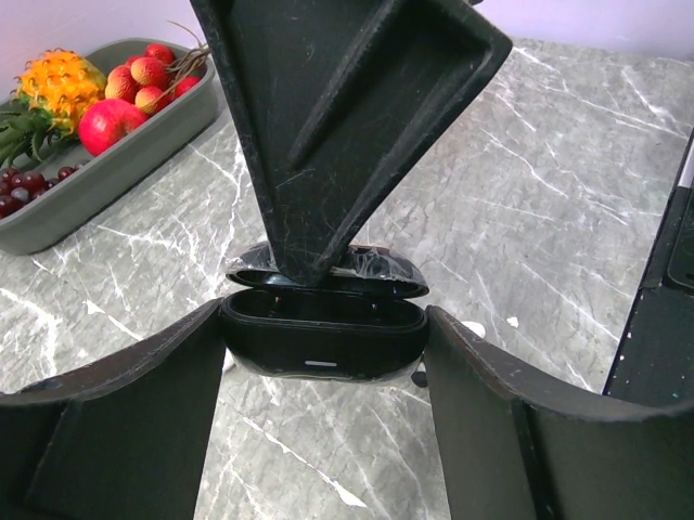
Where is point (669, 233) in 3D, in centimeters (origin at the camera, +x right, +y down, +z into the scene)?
(27.7, -2.5, 35.8)

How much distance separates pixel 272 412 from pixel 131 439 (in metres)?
0.26

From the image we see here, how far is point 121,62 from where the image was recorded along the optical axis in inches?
24.70

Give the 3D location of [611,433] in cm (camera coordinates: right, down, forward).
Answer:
(3.1, 2.0, 4.8)

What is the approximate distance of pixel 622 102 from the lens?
1.548ft

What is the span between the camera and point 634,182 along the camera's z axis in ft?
1.31

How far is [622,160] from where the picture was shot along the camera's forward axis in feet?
1.37

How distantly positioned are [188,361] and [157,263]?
0.36 metres

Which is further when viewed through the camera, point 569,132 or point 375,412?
point 569,132

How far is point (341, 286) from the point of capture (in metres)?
0.13

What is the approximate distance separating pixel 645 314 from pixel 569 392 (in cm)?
30.5

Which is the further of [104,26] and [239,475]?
[104,26]

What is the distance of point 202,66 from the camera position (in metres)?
0.54

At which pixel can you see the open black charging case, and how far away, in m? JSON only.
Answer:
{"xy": [323, 349], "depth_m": 0.129}

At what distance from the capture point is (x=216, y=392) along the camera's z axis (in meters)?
0.13

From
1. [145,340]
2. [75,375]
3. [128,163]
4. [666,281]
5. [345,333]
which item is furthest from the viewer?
[128,163]

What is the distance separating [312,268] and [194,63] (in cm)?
52.9

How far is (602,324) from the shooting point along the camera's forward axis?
12.67 inches
